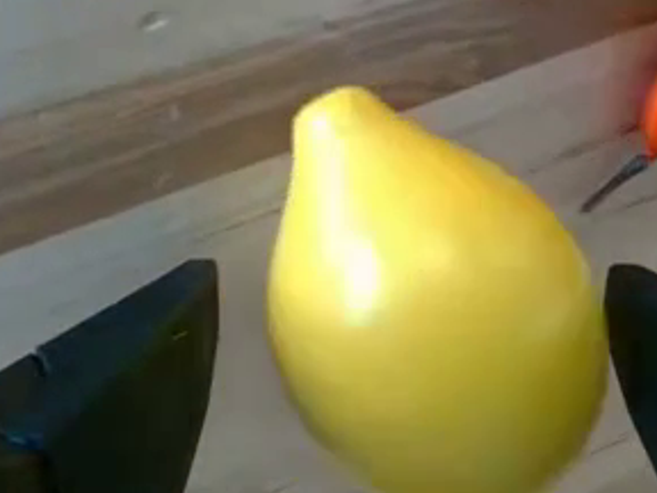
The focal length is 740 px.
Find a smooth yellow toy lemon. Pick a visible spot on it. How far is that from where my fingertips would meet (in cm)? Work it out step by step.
Where the fingertips would meet: pixel (408, 301), depth: about 11.0 cm
Smooth yellow toy lemon: pixel (434, 302), depth: about 8.4 cm
Ahead = object depth - fingertip depth = 8.4 - 11.0 = -2.6 cm
Right of the fingertips: about 0.1 cm
Down from the fingertips: about -0.4 cm
Distance = sqrt(ahead^2 + right^2 + down^2) = sqrt((-2.6)^2 + 0.1^2 + (-0.4)^2) = 2.6 cm
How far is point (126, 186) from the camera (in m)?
0.106
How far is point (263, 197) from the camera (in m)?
0.113
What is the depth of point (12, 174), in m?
0.100
